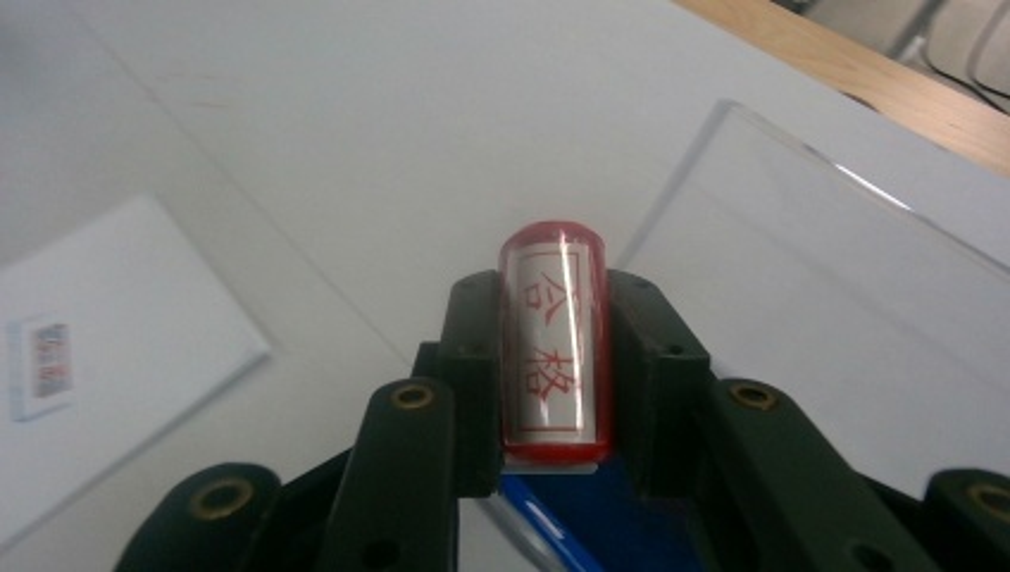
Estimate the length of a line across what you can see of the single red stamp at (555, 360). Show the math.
Actual size: about 4.4 cm
Opposite edges: (553, 222), (557, 468)
Apparent size = sqrt((557 - 553)^2 + (468 - 222)^2) = 246 px
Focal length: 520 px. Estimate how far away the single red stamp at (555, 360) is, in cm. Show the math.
Depth = focal length * actual size / apparent size = 520 * 4.4 / 246 = 9.3 cm
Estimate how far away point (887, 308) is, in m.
0.23
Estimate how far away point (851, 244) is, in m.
0.25
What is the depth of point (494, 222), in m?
0.24
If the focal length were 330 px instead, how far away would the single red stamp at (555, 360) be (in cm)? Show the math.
Depth = focal length * actual size / apparent size = 330 * 4.4 / 246 = 5.9 cm
